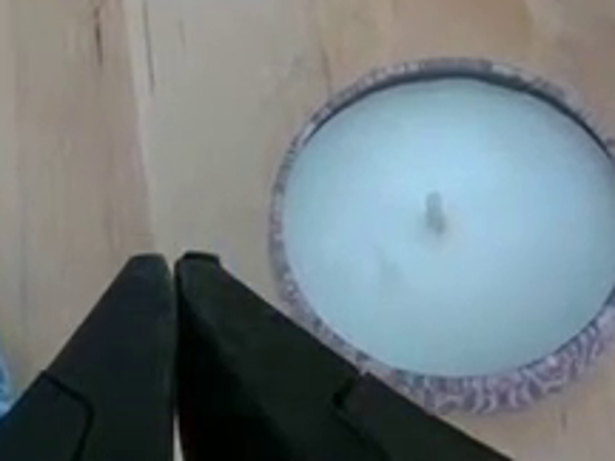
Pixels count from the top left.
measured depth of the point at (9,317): 20.5 cm
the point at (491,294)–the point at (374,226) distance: 2.2 cm
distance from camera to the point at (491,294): 16.6 cm
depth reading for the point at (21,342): 20.3 cm
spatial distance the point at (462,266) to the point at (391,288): 1.3 cm
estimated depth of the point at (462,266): 16.8 cm
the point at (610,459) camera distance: 18.4 cm
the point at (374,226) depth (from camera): 17.1 cm
